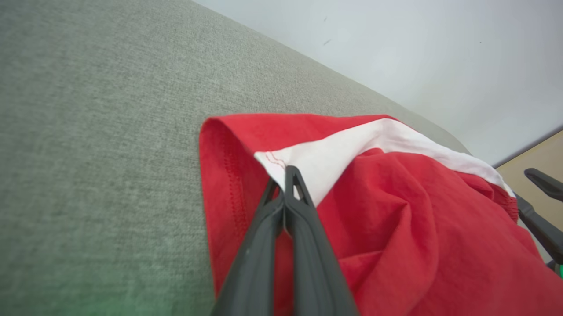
**Pixel (173, 147) nearer to the lens than pixel (61, 162)? Reply YES or NO.**
NO.

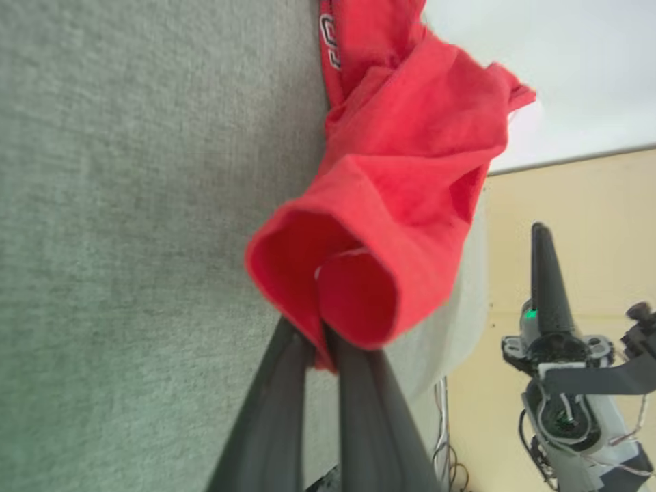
**Pixel (223, 251) nearer to the lens than pixel (5, 360)? Reply YES or NO.**
NO.

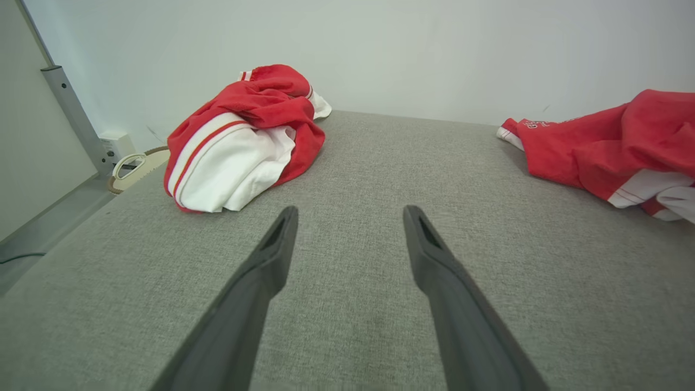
**Pixel (89, 73) nearer to the lens than pixel (438, 373)? Reply YES or NO.**
NO.

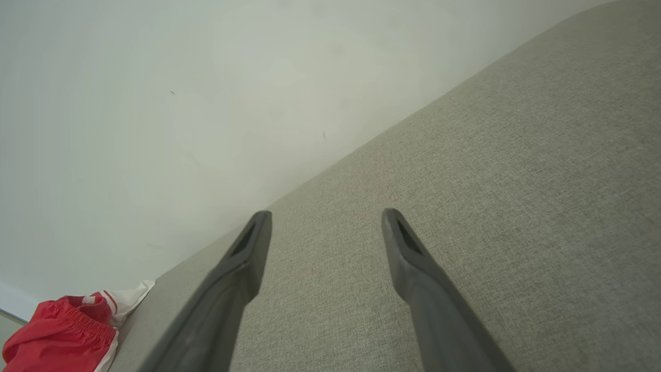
**Pixel (105, 328) nearer to the lens than pixel (127, 253)? Reply YES or NO.**
YES.

